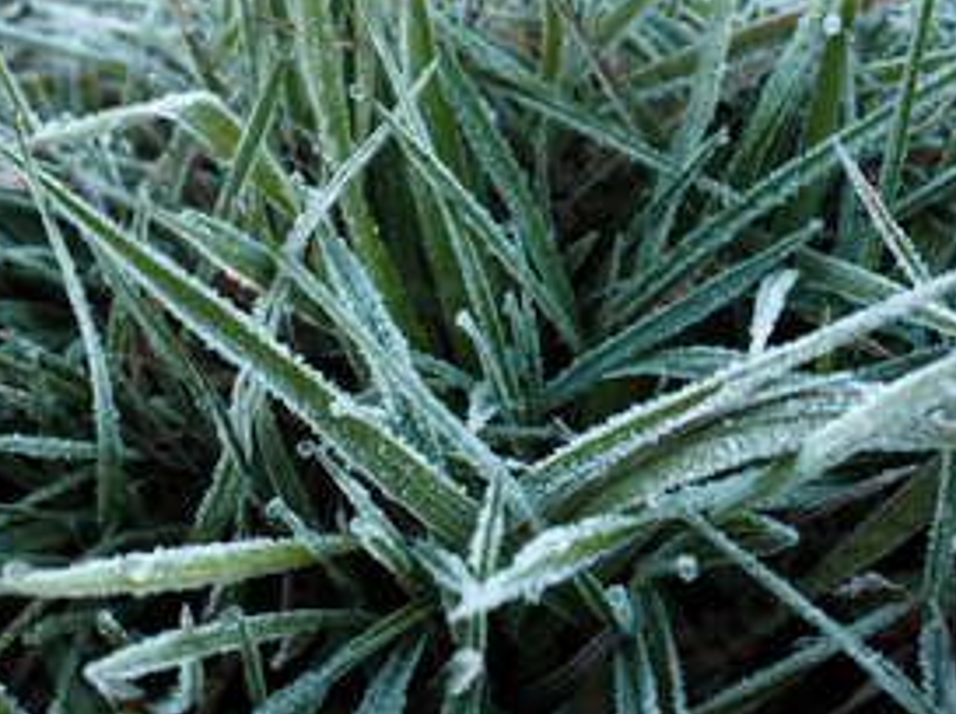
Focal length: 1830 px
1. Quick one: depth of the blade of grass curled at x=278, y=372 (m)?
0.294 m
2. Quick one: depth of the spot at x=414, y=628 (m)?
0.313 m
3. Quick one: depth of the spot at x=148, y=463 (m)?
0.355 m
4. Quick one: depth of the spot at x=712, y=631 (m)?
0.318 m
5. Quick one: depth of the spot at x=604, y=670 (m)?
0.310 m
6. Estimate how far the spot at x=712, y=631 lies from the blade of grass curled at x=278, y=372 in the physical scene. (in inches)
3.5 in
